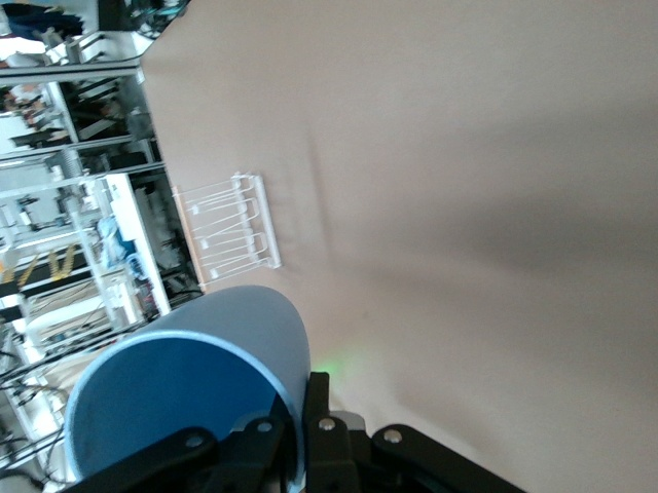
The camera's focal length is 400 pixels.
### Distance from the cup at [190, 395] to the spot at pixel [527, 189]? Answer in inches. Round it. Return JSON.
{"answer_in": 16}

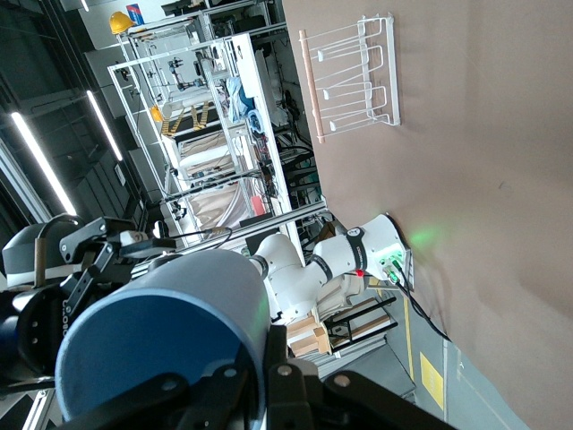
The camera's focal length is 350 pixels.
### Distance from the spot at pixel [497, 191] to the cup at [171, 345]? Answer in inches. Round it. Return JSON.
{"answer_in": 24}

